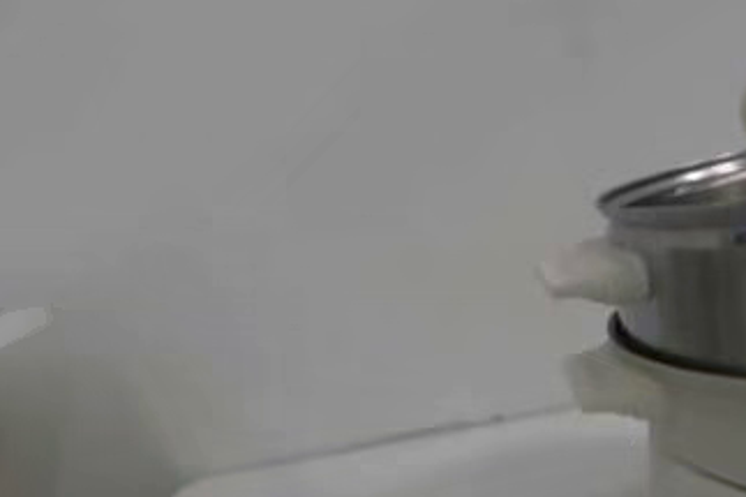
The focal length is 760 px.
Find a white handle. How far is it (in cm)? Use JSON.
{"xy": [599, 273], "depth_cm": 36.6}
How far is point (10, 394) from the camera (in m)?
0.781
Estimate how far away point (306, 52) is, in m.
0.682
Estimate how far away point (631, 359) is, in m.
0.376
